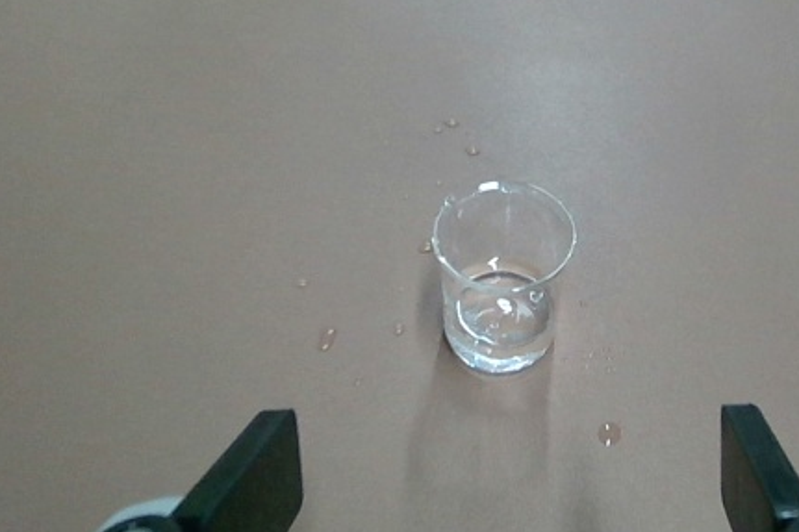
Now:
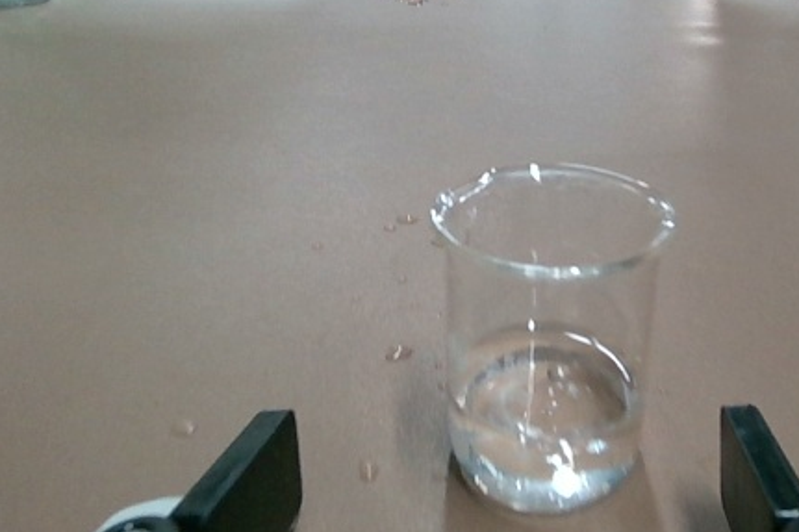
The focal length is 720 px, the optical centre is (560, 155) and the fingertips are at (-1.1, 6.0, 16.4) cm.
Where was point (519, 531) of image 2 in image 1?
[474, 381]
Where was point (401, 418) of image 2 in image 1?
[423, 295]
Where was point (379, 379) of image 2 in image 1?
[412, 265]
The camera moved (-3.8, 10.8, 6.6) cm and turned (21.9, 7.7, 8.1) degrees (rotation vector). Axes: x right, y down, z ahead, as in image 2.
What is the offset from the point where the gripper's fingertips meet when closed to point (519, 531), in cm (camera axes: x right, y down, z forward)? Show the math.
Same point in image 1: (474, 381)
Lens distortion: small
Corrected for the turn = (474, 381) rotated by (-21.9, -7.7, -8.1) degrees = (405, 778)
Shift in y = 778 − 531 = 247 px
Pixels from centre = 778 − 155 = 623 px
Depth = (focal length × move down − pixels from centre × move ahead) / shift = (720 × 10.8 − 623 × 6.6) / 247 = (7776 − 4111.8) / 247 = 3664.2 / 247 = 14.8 cm
Right of the camera = (x − centre x) × depth / focal length = (519 − 560) × 14.8 / 720 = -0.8 cm
Down from the camera = (y − centre y) × depth / focal length = (531 − 155) × 14.8 / 720 = 7.7 cm
From the fingertips = (right, down, depth) − fingertips = (-0.8, 7.7, 14.8) − (-1.1, 6.0, 16.4) = (0.3, 1.7, -1.6) cm
Between the fingers? maybe
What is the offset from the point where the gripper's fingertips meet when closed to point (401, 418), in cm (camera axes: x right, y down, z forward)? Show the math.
Same point in image 1: (423, 295)
Lens distortion: small
Corrected for the turn = (423, 295) rotated by (-21.9, -7.7, -8.1) degrees = (332, 665)
Shift in y = 665 − 418 = 247 px
Pixels from centre = 665 − 155 = 510 px
Depth = (focal length × move down − pixels from centre × move ahead) / shift = (720 × 10.8 − 510 × 6.6) / 247 = (7776 − 3366) / 247 = 4410 / 247 = 17.9 cm
Right of the camera = (x − centre x) × depth / focal length = (401 − 560) × 17.9 / 720 = -4.0 cm
Down from the camera = (y − centre y) × depth / focal length = (418 − 155) × 17.9 / 720 = 6.5 cm
From the fingertips = (right, down, depth) − fingertips = (-4.0, 6.5, 17.9) − (-1.1, 6.0, 16.4) = (-2.9, 0.5, 1.5) cm
Between the fingers? maybe
